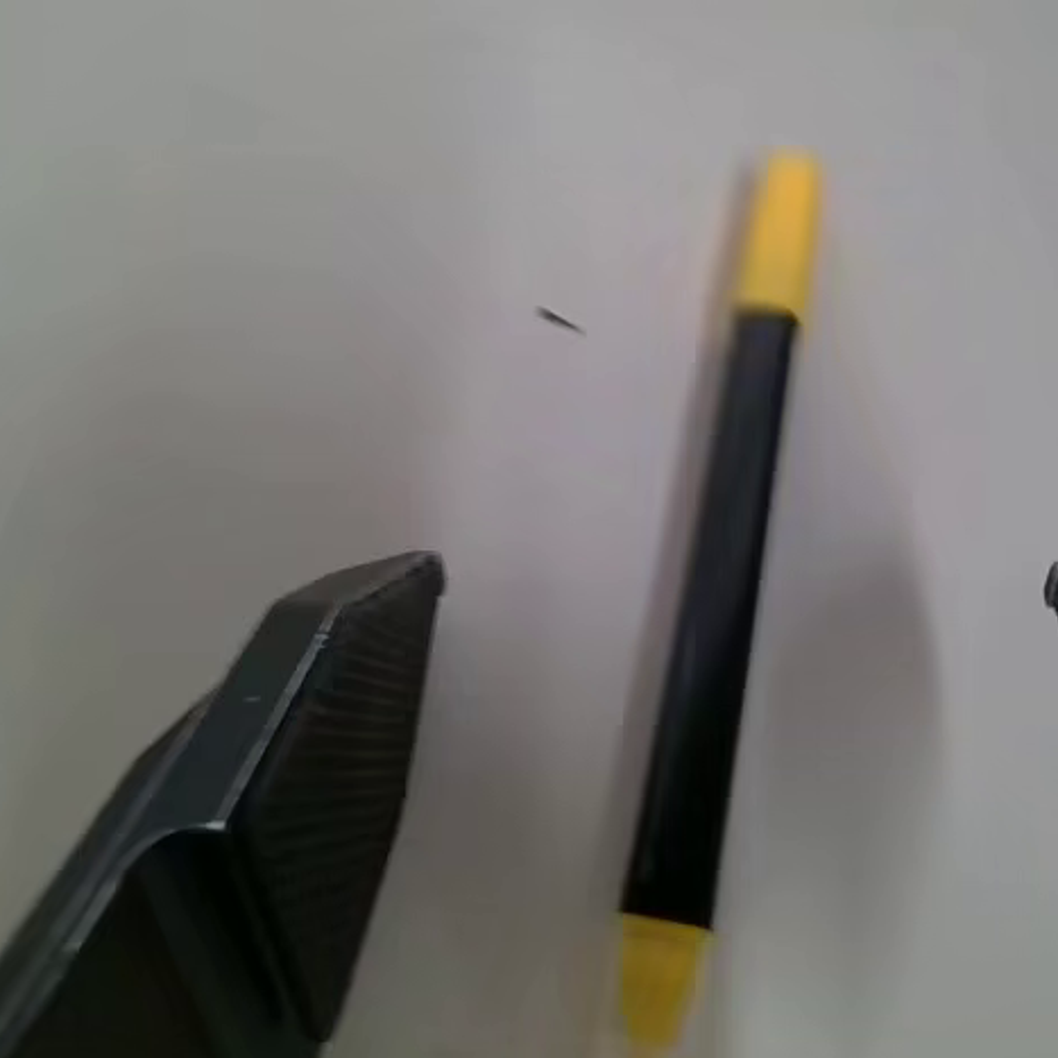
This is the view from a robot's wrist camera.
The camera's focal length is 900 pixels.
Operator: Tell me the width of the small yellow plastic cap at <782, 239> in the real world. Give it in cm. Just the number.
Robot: 1.0
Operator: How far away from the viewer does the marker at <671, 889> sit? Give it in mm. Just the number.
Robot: 102
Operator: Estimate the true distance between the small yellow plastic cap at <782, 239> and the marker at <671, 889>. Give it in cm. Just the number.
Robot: 9.3
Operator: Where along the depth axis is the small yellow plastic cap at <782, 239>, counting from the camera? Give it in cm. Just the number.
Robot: 13.3
